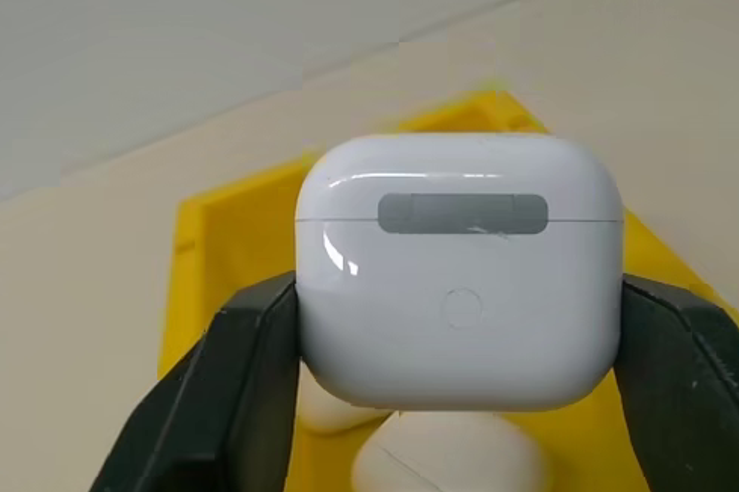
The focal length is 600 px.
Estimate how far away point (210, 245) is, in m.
0.186
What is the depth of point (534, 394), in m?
0.087
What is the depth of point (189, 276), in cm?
16.9
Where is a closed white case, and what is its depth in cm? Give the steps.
Location: (460, 260)
Endpoints: (296, 272), (621, 272)
Apparent span = 621 - 296 = 325 px
Physical span: about 4.8 cm
Distance from the camera = focal length * physical span / apparent span = 600 * 4.8 / 325 = 8.9 cm
